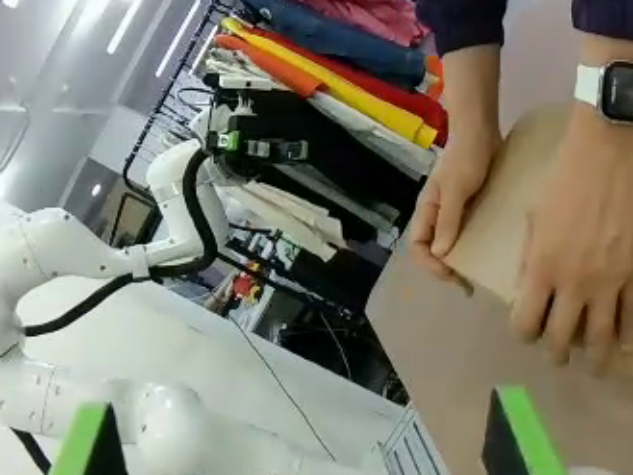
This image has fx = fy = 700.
which is nearer, the spot at (x=87, y=56) or the spot at (x=281, y=99) -> the spot at (x=281, y=99)
From the camera, how far is the spot at (x=212, y=50) (metres)? Roughly is fine. -> 2.2 m
For the log: distance between the spot at (x=87, y=56) and the spot at (x=212, y=50) (metres)? Roughly is fine. -> 3.2 m
